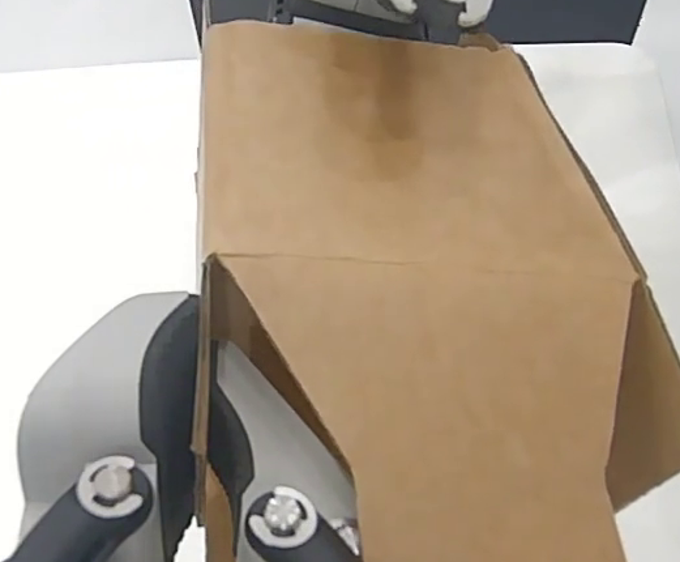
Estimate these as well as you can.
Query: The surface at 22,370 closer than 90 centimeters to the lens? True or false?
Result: True
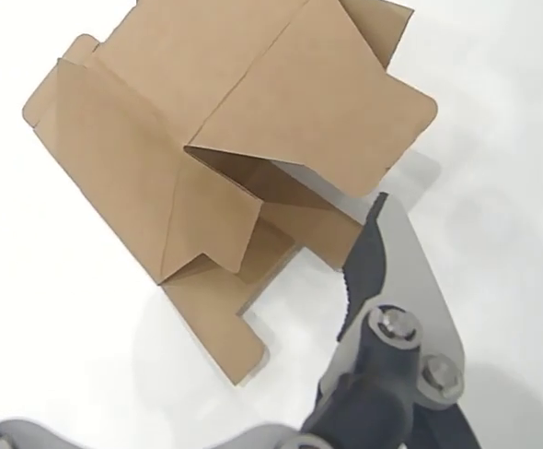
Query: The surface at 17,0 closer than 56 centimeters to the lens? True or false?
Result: True
